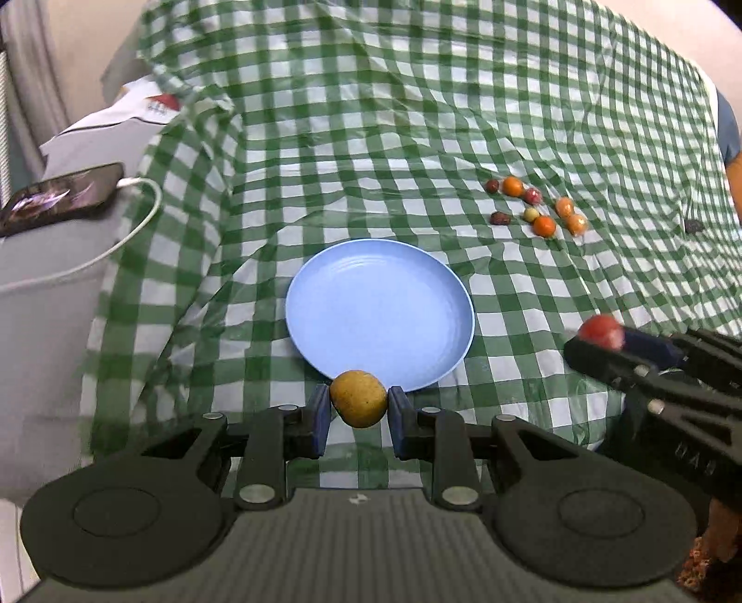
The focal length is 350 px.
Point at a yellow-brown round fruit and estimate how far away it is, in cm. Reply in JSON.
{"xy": [356, 392], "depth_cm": 13.7}
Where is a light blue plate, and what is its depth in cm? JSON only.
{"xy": [377, 306], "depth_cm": 38.3}
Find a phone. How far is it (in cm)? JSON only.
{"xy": [83, 193], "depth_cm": 23.4}
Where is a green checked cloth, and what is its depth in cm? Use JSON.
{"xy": [325, 124], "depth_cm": 56.3}
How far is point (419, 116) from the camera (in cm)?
56.7
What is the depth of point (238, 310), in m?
0.367
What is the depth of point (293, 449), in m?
0.096
